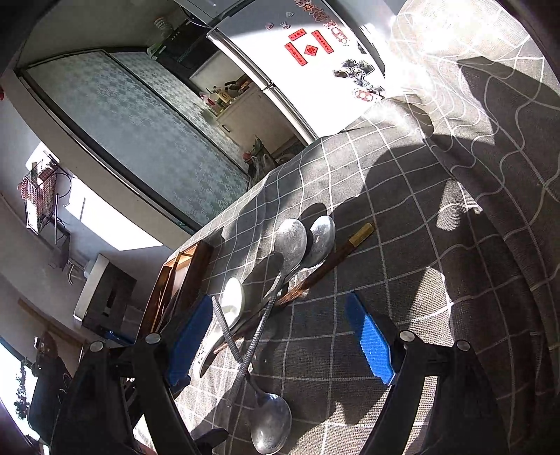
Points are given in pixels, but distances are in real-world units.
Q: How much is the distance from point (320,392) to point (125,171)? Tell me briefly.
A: A string stretched from point (320,392) to point (125,171) would measure 1.072m.
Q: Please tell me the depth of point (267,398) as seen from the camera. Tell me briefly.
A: Point (267,398) lies at roughly 0.134m from the camera.
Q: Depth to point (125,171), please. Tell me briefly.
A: From the lens, point (125,171) is about 0.776m away.
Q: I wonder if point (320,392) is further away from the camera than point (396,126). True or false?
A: False.
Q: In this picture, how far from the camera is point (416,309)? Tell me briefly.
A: Point (416,309) has a depth from the camera of 0.107m.
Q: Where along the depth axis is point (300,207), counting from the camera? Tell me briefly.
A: The camera sees point (300,207) at a depth of 0.256m.
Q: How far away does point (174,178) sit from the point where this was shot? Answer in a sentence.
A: From where the picture was taken, point (174,178) is about 1.064m away.
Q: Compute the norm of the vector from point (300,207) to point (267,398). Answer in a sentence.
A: The actual distance between point (300,207) and point (267,398) is close to 0.205m.
